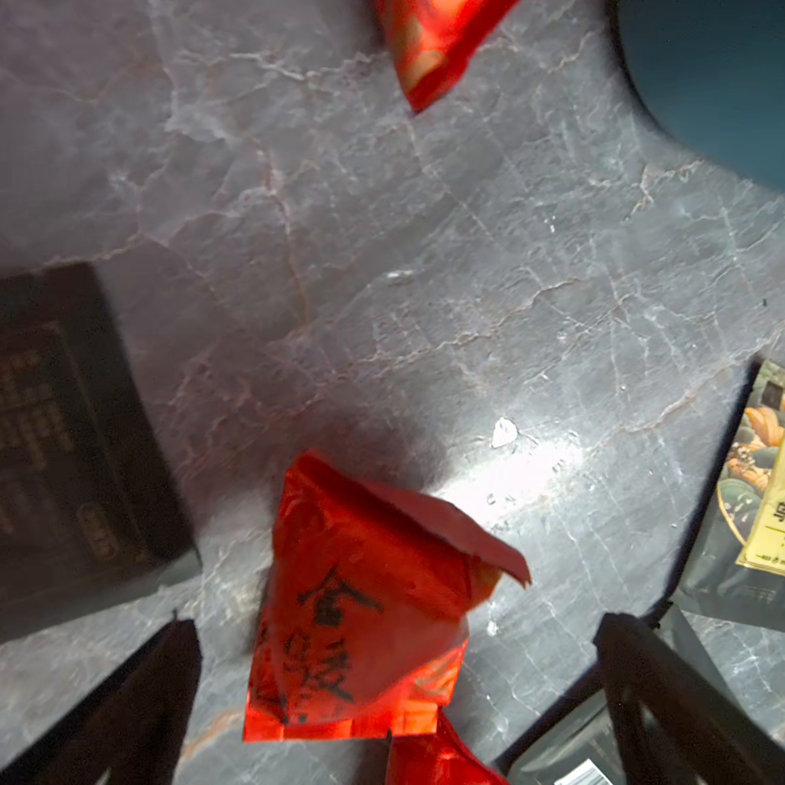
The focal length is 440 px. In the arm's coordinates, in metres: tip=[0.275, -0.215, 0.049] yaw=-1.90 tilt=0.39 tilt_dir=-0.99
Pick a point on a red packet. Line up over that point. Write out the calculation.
Red packet: pixel (385, 562)
Going straight down, the gripper lands at: (400, 639)
Gap right in the picture ≈ -0.004 m
Gap up in the picture ≈ 0.022 m
Picture right, in the arm's axes = (cos(yaw), sin(yaw)) = (cos(-1.90), sin(-1.90)) = (-0.323, -0.946)
Picture up, in the arm's axes = (-sin(yaw), cos(yaw)) = (0.946, -0.323)
Move = gap right · picture right + gap up · picture up = -0.004 · (-0.323, -0.946) + 0.022 · (0.946, -0.323) = (0.022, -0.003) m
Goal = tip + move = (0.275, -0.215) + (0.022, -0.003) = (0.297, -0.218) m
Length of the move = √(0.022² + (-0.003)²) = 0.022 m
Lined up already (within 0.02 m)? 0.022 ≥ 0.02, so no
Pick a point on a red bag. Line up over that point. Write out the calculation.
Red bag: pixel (424, 759)
Going straight down, the gripper lands at: (400, 639)
Gap right in the picture ≈ 0.012 m
Gap up in the picture ≈ -0.054 m
Picture right, in the arm's axes = (cos(yaw), sin(yaw)) = (cos(-1.90), sin(-1.90)) = (-0.323, -0.946)
Picture up, in the arm's axes = (-sin(yaw), cos(yaw)) = (0.946, -0.323)
Move = gap right · picture right + gap up · picture up = 0.012 · (-0.323, -0.946) + (-0.054) · (0.946, -0.323) = (-0.055, 0.006) m
Goal = tip + move = (0.275, -0.215) + (-0.055, 0.006) = (0.220, -0.209) m
Length of the move = √((-0.055)² + 0.006²) = 0.055 m
Lined up already (within 0.02 m)? 0.055 ≥ 0.02, so no
